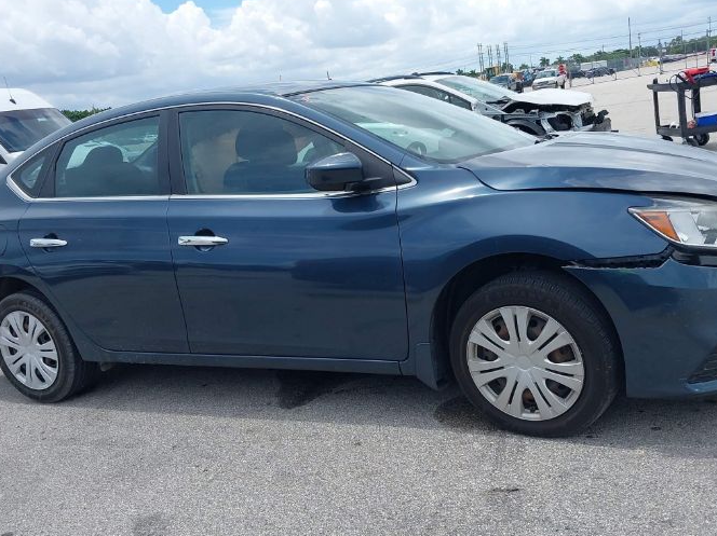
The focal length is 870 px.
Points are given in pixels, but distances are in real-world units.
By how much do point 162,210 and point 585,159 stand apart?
2128 millimetres

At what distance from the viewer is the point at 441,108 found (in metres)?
5.05

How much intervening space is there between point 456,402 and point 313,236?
1.11 meters

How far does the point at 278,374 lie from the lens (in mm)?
5178

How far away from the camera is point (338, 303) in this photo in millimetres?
4063

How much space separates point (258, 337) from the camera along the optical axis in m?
4.34

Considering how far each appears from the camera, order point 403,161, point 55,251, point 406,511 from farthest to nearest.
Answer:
point 55,251 → point 403,161 → point 406,511

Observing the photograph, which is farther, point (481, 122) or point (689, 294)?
point (481, 122)

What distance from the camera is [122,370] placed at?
5731 millimetres

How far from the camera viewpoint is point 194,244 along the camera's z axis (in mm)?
4367

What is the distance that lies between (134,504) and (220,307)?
3.49 ft

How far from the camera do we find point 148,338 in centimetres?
471

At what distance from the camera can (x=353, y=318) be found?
4053 millimetres

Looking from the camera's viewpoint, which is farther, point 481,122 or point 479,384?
point 481,122

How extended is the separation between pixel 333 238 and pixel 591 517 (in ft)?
5.50

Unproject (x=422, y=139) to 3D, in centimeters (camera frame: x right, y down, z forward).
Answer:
(32, -63, 432)

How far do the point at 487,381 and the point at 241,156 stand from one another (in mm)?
1669

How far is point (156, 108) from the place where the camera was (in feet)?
15.5

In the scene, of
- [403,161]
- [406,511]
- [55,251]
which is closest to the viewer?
[406,511]

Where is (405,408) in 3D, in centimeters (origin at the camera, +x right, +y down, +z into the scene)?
(24, 71, 440)

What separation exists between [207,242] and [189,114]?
73 centimetres

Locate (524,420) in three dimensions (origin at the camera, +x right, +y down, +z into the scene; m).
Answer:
(0.73, 0.67, 3.81)

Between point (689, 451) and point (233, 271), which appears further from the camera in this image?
point (233, 271)
